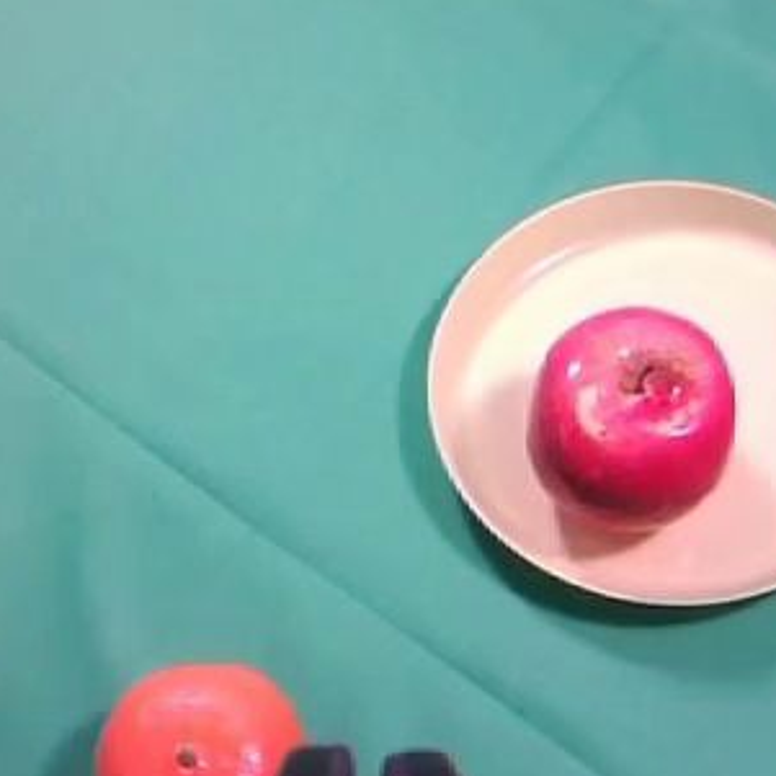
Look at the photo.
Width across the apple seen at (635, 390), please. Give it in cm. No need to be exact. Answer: 6cm.
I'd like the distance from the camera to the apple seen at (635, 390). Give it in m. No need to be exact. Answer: 0.46m.
